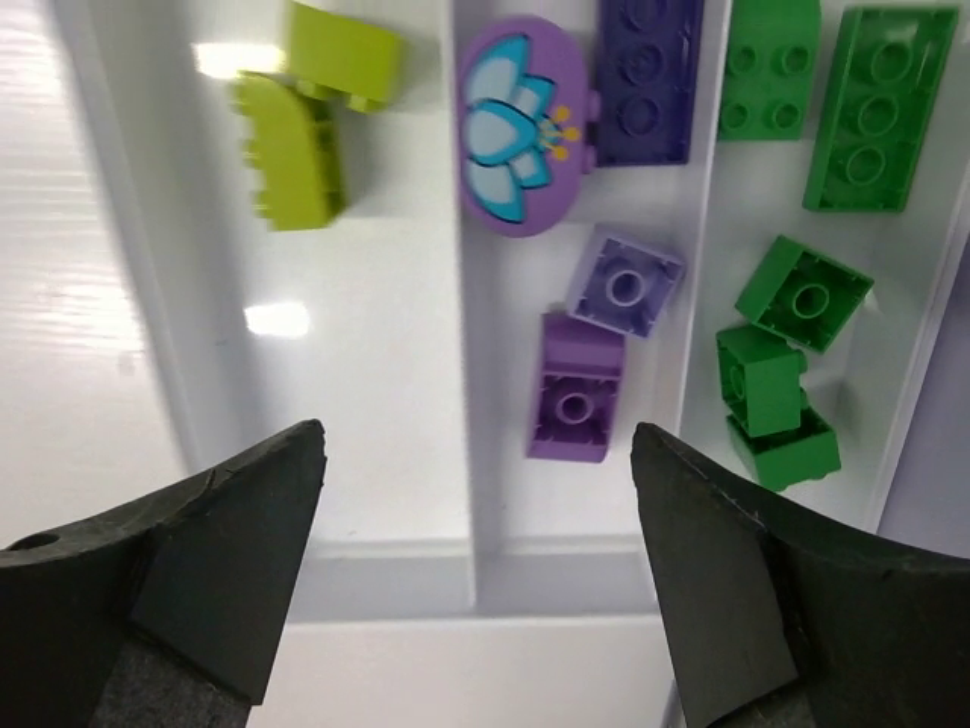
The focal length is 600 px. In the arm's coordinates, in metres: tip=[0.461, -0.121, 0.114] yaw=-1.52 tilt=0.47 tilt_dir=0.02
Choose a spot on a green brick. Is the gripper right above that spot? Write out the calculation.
Green brick: at (894, 46)
Going straight down, the gripper lands at: (483, 312)
Gap right in the image ≈ 0.133 m
Gap up in the image ≈ 0.092 m
Image right, in the arm's axes = (cos(yaw), sin(yaw)) = (cos(-1.52), sin(-1.52)) = (0.051, -0.999)
Image up, in the arm's axes = (-sin(yaw), cos(yaw)) = (0.999, 0.051)
Move = gap right × image right + gap up × image up = 0.133 × (0.051, -0.999) + 0.092 × (0.999, 0.051) = (0.099, -0.128) m
New position = tip + move = (0.461, -0.121) + (0.099, -0.128) = (0.560, -0.249) m
Distance to move = √(0.099² + (-0.128)²) = 0.162 m
Lined up (within 0.02 m)? 0.162 ≥ 0.02, so no
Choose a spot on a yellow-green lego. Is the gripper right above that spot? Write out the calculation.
Yellow-green lego: at (291, 147)
Going straight down, the gripper lands at: (483, 312)
Gap right in the image ≈ -0.057 m
Gap up in the image ≈ 0.064 m
Image right, in the arm's axes = (cos(yaw), sin(yaw)) = (cos(-1.52), sin(-1.52)) = (0.051, -0.999)
Image up, in the arm's axes = (-sin(yaw), cos(yaw)) = (0.999, 0.051)
Move = gap right × image right + gap up × image up = -0.057 × (0.051, -0.999) + 0.064 × (0.999, 0.051) = (0.061, 0.060) m
New position = tip + move = (0.461, -0.121) + (0.061, 0.060) = (0.522, -0.061) m
Distance to move = √(0.061² + 0.060²) = 0.086 m
Lined up (within 0.02 m)? 0.086 ≥ 0.02, so no
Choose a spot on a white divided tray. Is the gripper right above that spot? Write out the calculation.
White divided tray: at (385, 325)
Going straight down, the gripper lands at: (483, 312)
Gap right in the image ≈ -0.039 m
Gap up in the image ≈ -0.006 m
Image right, in the arm's axes = (cos(yaw), sin(yaw)) = (cos(-1.52), sin(-1.52)) = (0.051, -0.999)
Image up, in the arm's axes = (-sin(yaw), cos(yaw)) = (0.999, 0.051)
Move = gap right × image right + gap up × image up = -0.039 × (0.051, -0.999) + (-0.006) × (0.999, 0.051) = (-0.008, 0.039) m
New position = tip + move = (0.461, -0.121) + (-0.008, 0.039) = (0.453, -0.082) m
Distance to move = √((-0.008)² + 0.039²) = 0.040 m
Lined up (within 0.02 m)? 0.040 ≥ 0.02, so no
